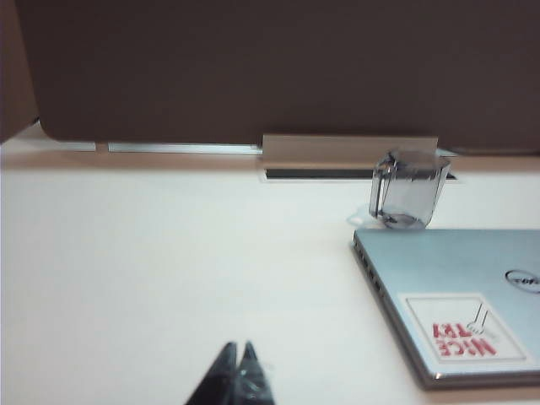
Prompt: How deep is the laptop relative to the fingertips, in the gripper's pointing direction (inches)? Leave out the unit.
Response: 9.3

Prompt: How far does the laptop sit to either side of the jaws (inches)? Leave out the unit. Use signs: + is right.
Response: 7.6

